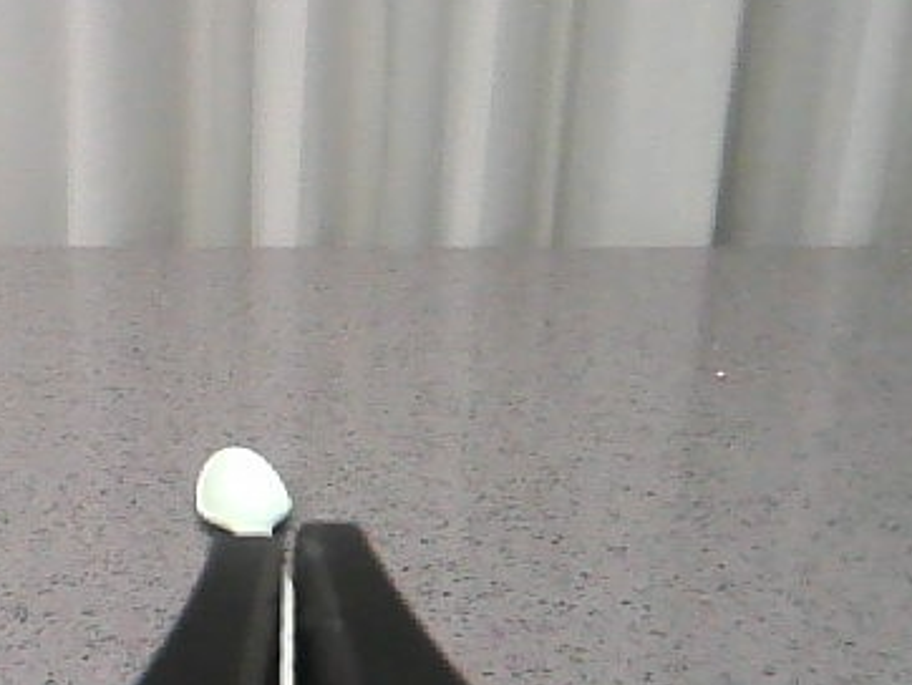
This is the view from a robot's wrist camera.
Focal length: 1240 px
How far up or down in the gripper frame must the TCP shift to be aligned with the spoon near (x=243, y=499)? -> Go 6 in down.
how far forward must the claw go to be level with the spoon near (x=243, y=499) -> 10 in more.
